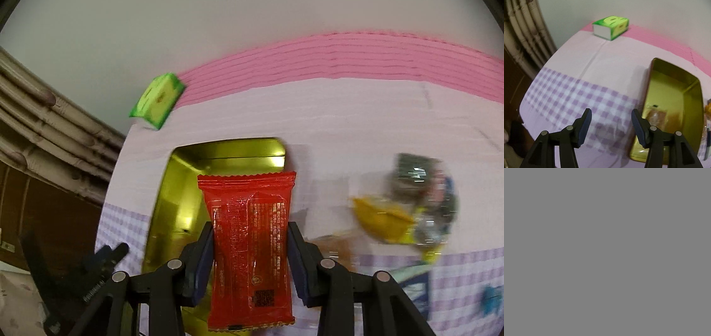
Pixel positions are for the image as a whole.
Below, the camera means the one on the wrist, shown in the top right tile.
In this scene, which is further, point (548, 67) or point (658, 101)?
point (548, 67)

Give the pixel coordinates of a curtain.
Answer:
(522, 23)

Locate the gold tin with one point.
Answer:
(689, 105)

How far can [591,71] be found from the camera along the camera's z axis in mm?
241

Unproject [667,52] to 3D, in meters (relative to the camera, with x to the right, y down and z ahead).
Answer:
(0.228, -0.123, 0.282)

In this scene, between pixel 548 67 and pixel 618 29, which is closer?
pixel 548 67

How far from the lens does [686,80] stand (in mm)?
202

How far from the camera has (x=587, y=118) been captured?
0.097m

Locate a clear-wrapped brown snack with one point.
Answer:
(656, 118)

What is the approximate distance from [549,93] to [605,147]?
0.642 ft

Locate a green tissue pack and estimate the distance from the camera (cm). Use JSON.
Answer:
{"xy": [611, 27], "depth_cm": 26.9}

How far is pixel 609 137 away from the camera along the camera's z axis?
0.523 feet

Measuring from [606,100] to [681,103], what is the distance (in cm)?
20.6

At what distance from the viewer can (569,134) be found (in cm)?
6.4

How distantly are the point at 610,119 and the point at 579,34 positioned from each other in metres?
0.372

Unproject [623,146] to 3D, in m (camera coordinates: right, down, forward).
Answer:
(0.030, 0.123, 0.149)

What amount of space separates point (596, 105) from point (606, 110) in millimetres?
26

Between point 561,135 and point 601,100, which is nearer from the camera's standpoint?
point 561,135

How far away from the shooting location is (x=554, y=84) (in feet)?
0.750

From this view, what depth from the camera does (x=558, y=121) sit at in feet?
0.582

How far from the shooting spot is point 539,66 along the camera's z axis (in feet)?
2.267
